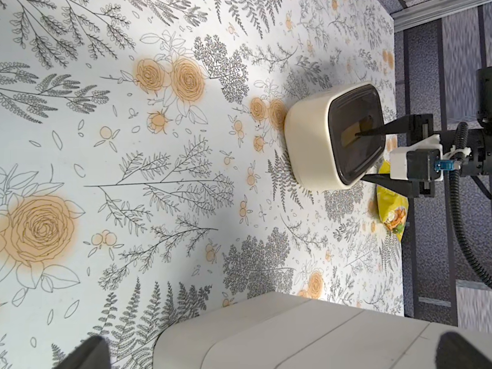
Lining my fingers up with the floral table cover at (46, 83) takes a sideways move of 0.153 metres to the left.
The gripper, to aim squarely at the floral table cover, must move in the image up.
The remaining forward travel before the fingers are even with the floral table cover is 0.166 metres.
